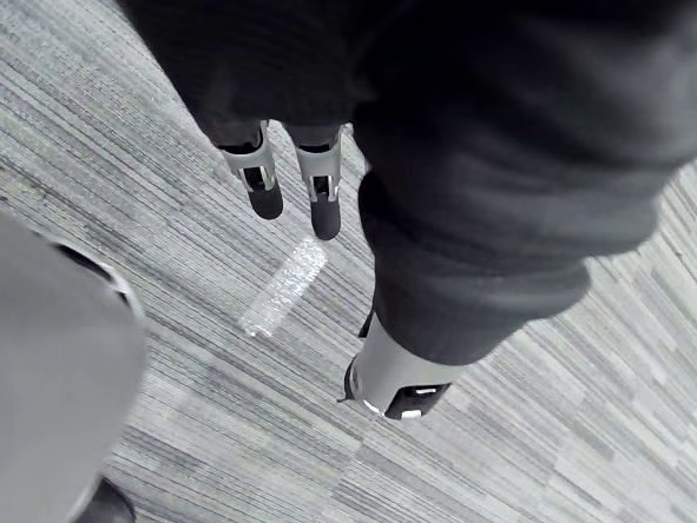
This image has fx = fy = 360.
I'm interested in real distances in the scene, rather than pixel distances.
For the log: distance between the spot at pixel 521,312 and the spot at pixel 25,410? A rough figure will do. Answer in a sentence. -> They're about 17 cm apart.
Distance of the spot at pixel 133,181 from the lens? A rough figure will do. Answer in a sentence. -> It's roughly 52 cm from the lens.
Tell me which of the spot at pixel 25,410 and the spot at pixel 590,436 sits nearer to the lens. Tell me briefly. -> Looks like the spot at pixel 25,410.
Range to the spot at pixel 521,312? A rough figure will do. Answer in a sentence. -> I'd estimate 7 cm.
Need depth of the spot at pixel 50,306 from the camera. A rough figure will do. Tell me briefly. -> Approximately 15 cm.
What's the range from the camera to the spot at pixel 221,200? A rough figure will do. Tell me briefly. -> About 56 cm.
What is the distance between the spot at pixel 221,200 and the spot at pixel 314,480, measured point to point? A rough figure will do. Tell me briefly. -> About 49 cm.
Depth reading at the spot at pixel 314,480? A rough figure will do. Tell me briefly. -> About 60 cm.
